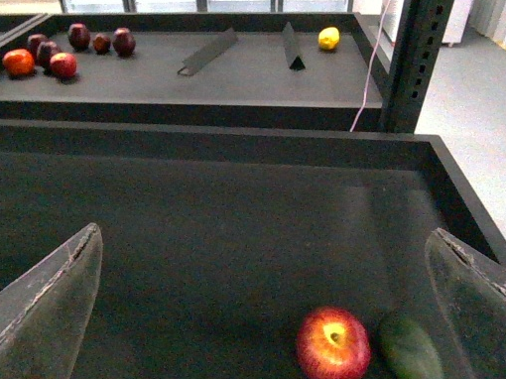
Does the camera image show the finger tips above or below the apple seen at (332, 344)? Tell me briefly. The finger tips appear above the apple seen at (332, 344) in the camera image.
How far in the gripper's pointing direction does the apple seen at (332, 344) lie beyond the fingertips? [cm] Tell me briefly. 18.7 centimetres from the fingertips.
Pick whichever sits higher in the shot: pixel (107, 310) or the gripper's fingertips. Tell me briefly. In the shot, the gripper's fingertips appear higher than pixel (107, 310).
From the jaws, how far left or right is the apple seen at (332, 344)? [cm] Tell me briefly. Best guess: 10.0 centimetres to the right.
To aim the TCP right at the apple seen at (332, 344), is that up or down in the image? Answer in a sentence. Go down to aim at the apple seen at (332, 344).
